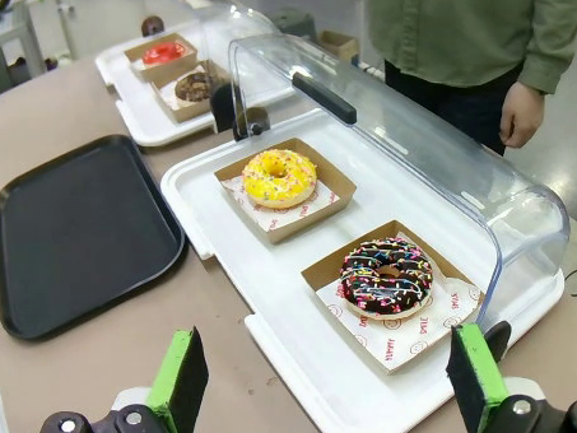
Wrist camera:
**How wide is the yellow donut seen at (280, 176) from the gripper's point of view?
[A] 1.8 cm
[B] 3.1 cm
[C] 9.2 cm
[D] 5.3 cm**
C

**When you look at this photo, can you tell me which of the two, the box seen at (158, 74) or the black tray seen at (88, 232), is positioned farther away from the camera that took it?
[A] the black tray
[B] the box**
B

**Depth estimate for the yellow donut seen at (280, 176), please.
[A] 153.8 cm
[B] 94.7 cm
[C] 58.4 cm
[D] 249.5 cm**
C

